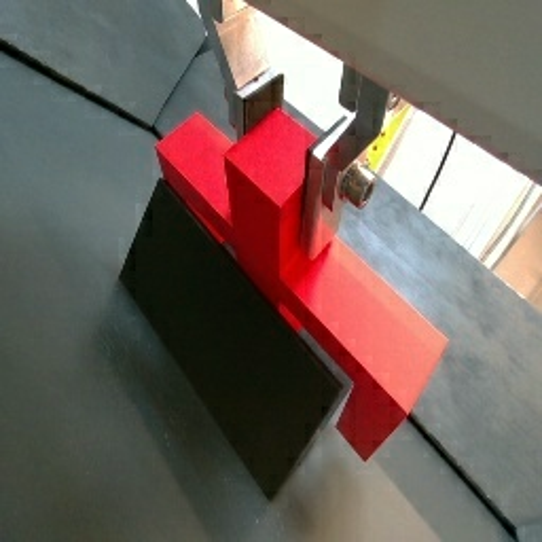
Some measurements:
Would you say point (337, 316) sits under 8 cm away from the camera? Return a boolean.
false
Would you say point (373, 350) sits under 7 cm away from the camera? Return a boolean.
false
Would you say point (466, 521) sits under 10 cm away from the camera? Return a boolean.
false
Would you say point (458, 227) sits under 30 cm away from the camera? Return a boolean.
false
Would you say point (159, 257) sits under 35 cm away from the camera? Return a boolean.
true
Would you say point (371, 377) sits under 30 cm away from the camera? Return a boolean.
true
